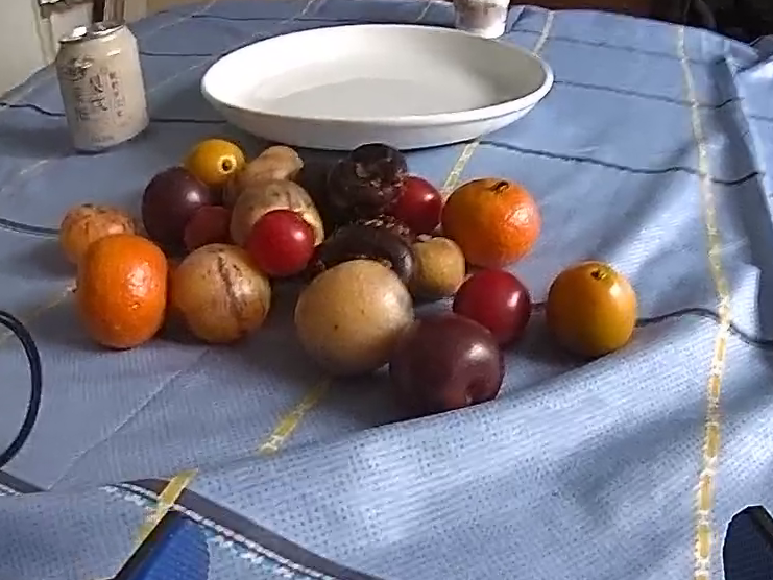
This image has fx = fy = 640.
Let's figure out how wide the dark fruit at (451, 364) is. To fit around the dark fruit at (451, 364), the fingers should spread 1.5 in.
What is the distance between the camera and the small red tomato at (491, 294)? Judging by eye, the small red tomato at (491, 294) is 10.0 in from the camera.
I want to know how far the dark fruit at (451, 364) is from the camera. From the viewpoint of this photo, the dark fruit at (451, 364) is 8.6 in away.
